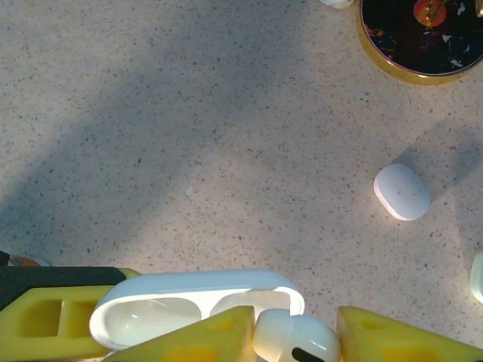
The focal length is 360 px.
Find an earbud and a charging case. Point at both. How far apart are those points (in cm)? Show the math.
Earbud: pixel (299, 344), depth ≈ 8.3 cm
Charging case: pixel (148, 306), depth ≈ 10.0 cm
Gap in the image plane ≈ 4.2 cm
Depth gap = 10.0 - 8.3 = 1.7 cm
Straight-line distance = √(gap in the image plane² + depth gap²) = √(4.2² + 1.7²) = 4.5 cm
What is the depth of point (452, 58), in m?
0.379
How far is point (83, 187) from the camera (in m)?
0.375
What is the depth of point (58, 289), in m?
0.106
